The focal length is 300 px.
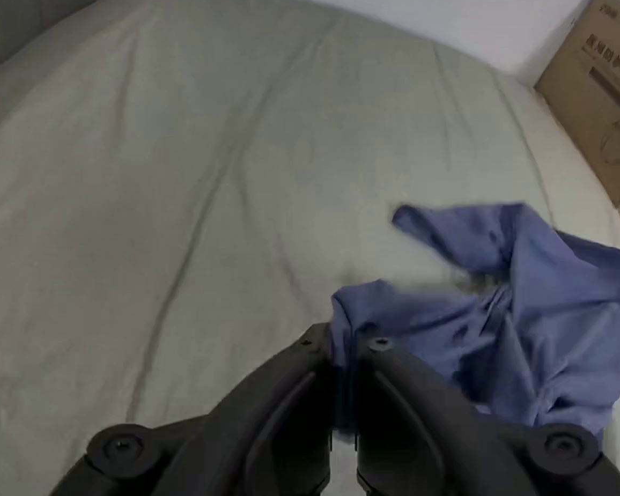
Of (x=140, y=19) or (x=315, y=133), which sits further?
(x=140, y=19)

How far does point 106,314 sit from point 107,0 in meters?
0.806

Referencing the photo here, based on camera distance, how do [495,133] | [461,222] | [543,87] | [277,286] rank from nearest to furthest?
[277,286] → [461,222] → [495,133] → [543,87]

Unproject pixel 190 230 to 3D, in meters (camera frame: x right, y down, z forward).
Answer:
(-0.109, -0.014, 0.264)

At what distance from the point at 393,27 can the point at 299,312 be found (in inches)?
32.81

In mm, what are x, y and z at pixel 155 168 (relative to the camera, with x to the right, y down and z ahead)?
(-163, -77, 286)

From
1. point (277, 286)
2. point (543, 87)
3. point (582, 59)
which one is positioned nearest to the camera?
point (277, 286)

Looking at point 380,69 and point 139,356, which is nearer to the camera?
point 139,356

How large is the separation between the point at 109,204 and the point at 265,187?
0.521ft

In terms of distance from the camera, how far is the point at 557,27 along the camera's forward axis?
0.599m

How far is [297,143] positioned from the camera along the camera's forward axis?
1.139 ft

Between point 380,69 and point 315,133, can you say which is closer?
point 315,133

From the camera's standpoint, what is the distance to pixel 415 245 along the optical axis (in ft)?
1.020

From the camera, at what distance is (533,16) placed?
593 millimetres

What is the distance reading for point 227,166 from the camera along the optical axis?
30.7 cm

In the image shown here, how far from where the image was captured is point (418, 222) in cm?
31.4

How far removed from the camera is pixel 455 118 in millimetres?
474

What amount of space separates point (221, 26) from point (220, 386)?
60.1 cm

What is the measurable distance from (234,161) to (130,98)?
188mm

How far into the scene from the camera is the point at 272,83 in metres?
0.399

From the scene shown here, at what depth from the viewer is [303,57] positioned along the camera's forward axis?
461 mm

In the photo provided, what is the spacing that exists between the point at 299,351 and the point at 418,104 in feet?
1.644

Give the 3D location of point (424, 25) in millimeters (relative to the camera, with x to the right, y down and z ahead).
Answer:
(336, -662, 701)
